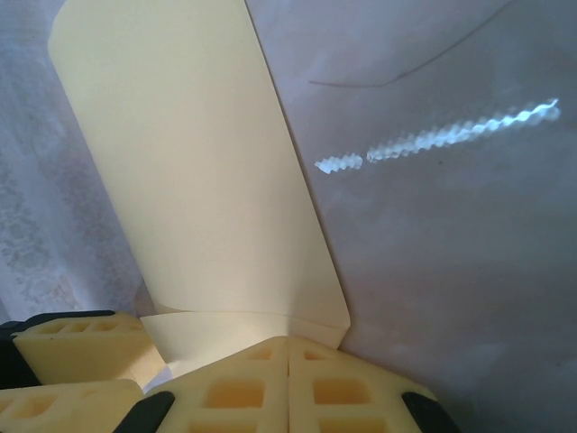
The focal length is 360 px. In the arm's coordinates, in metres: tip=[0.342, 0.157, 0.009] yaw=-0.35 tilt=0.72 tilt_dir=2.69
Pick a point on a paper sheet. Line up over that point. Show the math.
Paper sheet: at (167, 81)
Where the gripper would land: (292, 352)
Gap right in the image: about -0.039 m
Gap up in the image: about 0.067 m
Image right, in the arm's axes = (cos(yaw), sin(yaw)) = (cos(-0.35), sin(-0.35)) = (0.939, -0.343)
Image up, in the arm's axes = (-sin(yaw), cos(yaw)) = (0.343, 0.939)
Move = gap right * image right + gap up * image up = -0.039 * (0.939, -0.343) + 0.067 * (0.343, 0.939) = (-0.014, 0.076) m
Goal = tip + move = (0.342, 0.157) + (-0.014, 0.076) = (0.328, 0.233) m
Length of the move = sqrt((-0.014)^2 + 0.076^2) = 0.077 m
Lined up to begin with (within 0.02 m)? 0.077 >= 0.02, so no
